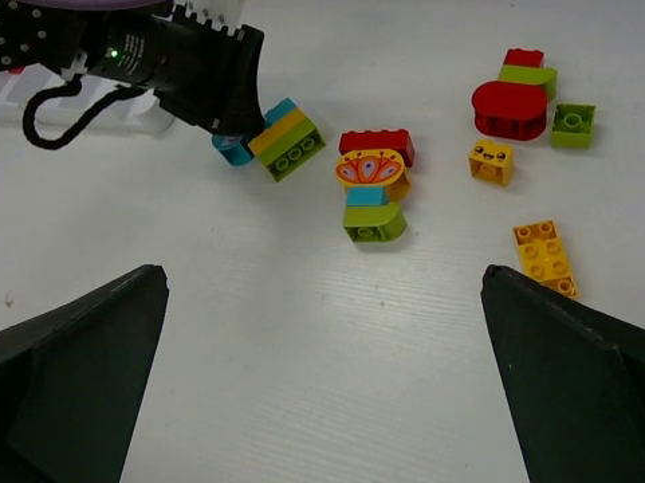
If a card slides sideways across the lens and the blue brick at [372, 196] is still visible after the small yellow face cube at [491, 160] is hidden, which side did the card come from, right or left?
[A] left [B] right
B

To slide the blue brick at [372, 196] until it touches the small yellow face cube at [491, 160], which way, right or left, must the blue brick at [372, 196] be pushed as seen in the image?
[A] right [B] left
A

